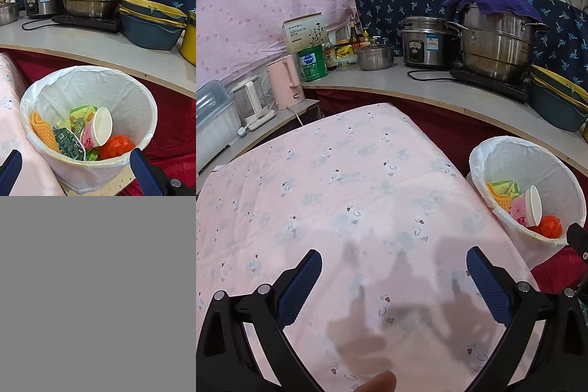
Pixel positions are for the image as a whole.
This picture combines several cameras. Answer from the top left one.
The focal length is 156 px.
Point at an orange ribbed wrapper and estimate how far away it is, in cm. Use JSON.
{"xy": [43, 130], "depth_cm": 25.1}
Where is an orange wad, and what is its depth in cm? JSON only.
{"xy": [115, 145], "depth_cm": 27.6}
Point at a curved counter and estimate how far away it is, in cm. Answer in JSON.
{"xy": [88, 48], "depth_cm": 41.2}
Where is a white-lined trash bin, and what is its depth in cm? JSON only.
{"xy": [100, 85], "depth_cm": 38.5}
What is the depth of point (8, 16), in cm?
69.5
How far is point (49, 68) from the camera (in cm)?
59.1
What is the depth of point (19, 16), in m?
0.85
